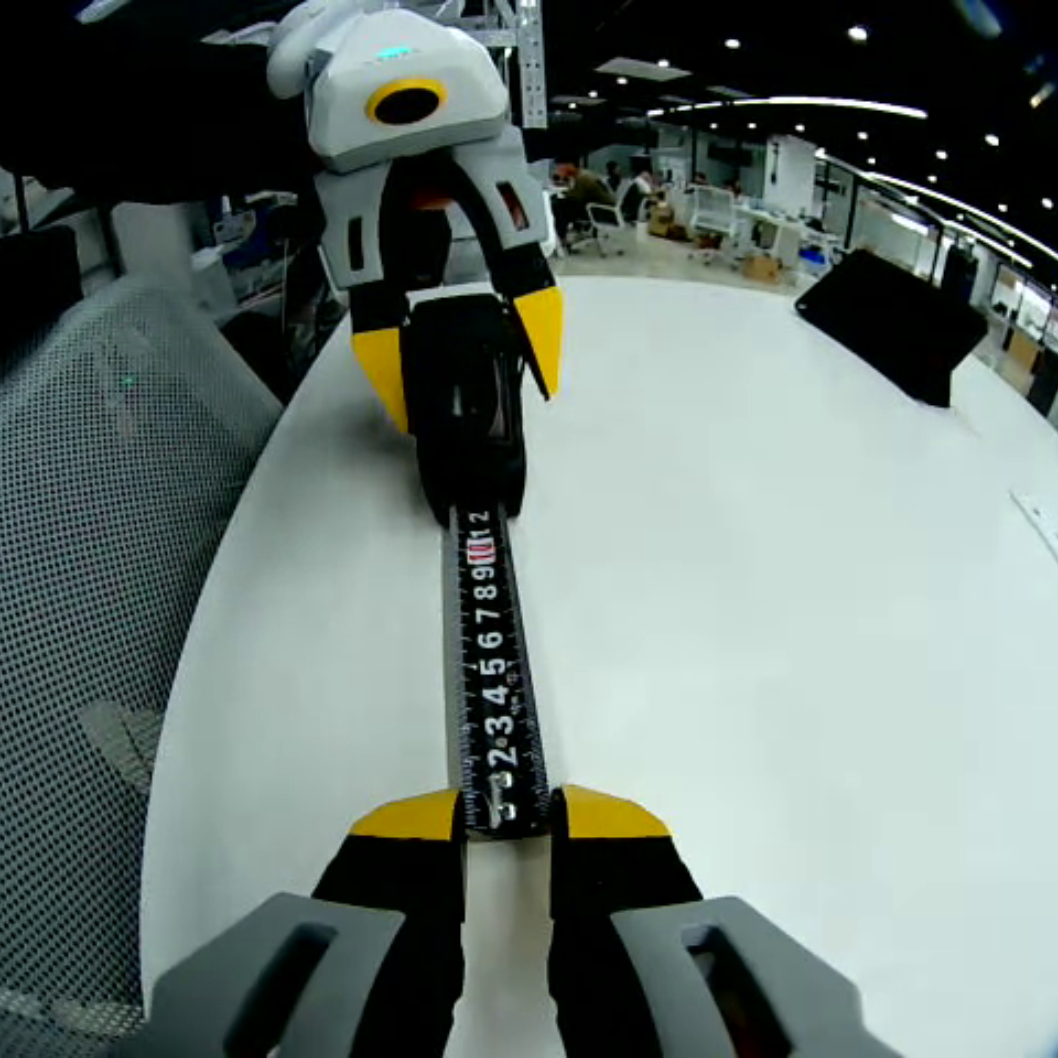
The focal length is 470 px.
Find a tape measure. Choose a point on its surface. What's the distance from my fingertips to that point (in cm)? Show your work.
Where the fingertips would meet: pixel (523, 774), depth: about 12.5 cm
Tape measure: pixel (488, 660), depth: about 14.7 cm
Ahead = object depth - fingertip depth = 14.7 - 12.5 = 2.2 cm
Right of the fingertips: about -1.1 cm
Down from the fingertips: about -3.0 cm
Distance = sqrt(ahead^2 + right^2 + down^2) = sqrt(2.2^2 + (-1.1)^2 + (-3.0)^2) = 3.9 cm
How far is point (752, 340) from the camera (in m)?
0.343
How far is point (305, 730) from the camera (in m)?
0.143
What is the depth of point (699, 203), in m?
3.004
